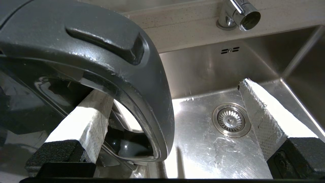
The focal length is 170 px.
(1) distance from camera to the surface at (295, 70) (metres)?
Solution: around 0.530 metres
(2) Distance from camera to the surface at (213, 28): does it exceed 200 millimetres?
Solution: yes
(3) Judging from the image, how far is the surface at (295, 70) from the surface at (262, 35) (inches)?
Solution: around 8.7 inches
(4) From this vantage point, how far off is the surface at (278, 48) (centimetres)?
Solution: around 46.4 centimetres
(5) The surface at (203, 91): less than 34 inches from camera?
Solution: yes
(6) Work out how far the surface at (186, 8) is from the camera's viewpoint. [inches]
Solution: around 16.8 inches
